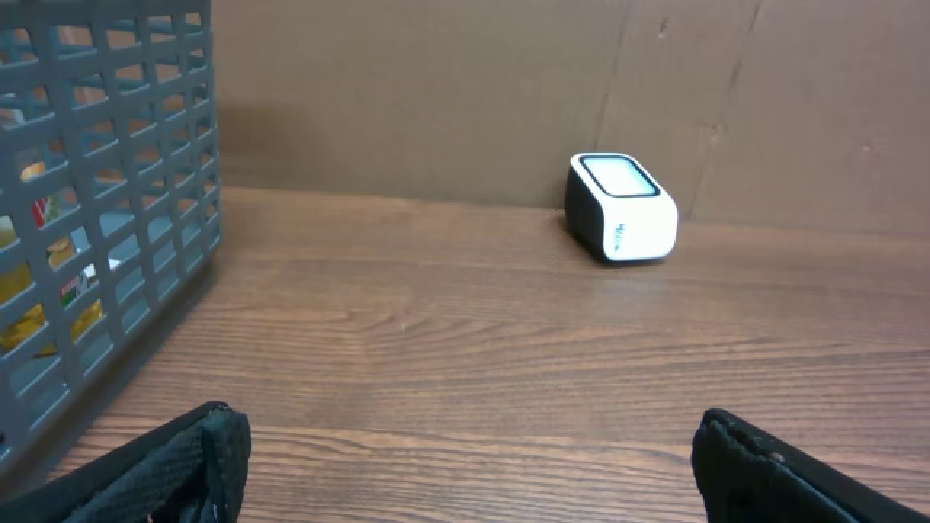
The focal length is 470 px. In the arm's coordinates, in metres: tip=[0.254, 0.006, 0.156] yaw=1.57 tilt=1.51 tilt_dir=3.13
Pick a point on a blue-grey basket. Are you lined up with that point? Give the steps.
Blue-grey basket: pixel (108, 100)
Where the gripper would land, going straight down: below the picture
Gap right in the picture ≈ -0.185 m
Gap up in the picture ≈ 0.185 m
Picture right, in the arm's axes = (cos(yaw), sin(yaw)) = (cos(1.57), sin(1.57)) = (0.001, 1.000)
Picture up, in the arm's axes = (-sin(yaw), cos(yaw)) = (-1.000, 0.001)
Move = gap right * picture right + gap up * picture up = -0.185 * (0.001, 1.000) + 0.185 * (-1.000, 0.001) = (-0.185, -0.185) m
New position = tip + move = (0.254, 0.006) + (-0.185, -0.185) = (0.069, -0.179) m
Length of the move = sqrt((-0.185)^2 + (-0.185)^2) = 0.262 m
Lined up (within 0.02 m)? 0.262 >= 0.02, so no
